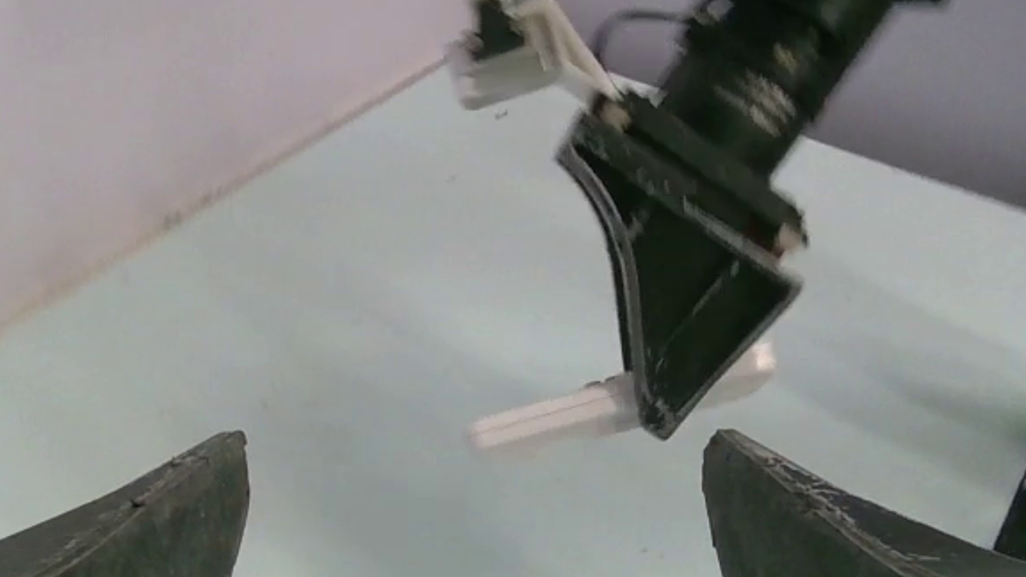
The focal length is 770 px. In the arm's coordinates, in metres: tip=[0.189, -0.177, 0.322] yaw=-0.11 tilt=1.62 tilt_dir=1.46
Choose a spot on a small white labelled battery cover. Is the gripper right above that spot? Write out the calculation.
Small white labelled battery cover: pixel (586, 414)
Spot straight below the gripper: below the image
Gap right in the image ≈ 0.037 m
Gap up in the image ≈ 0.106 m
Image right, in the arm's axes = (cos(yaw), sin(yaw)) = (cos(-0.11), sin(-0.11)) = (0.994, -0.110)
Image up, in the arm's axes = (-sin(yaw), cos(yaw)) = (0.110, 0.994)
Move = gap right * image right + gap up * image up = 0.037 * (0.994, -0.110) + 0.106 * (0.110, 0.994) = (0.048, 0.101) m
Goal = tip + move = (0.189, -0.177) + (0.048, 0.101) = (0.237, -0.076) m
Length of the move = sqrt(0.048^2 + 0.101^2) = 0.112 m
Lined up (within 0.02 m)? 0.112 >= 0.02, so no
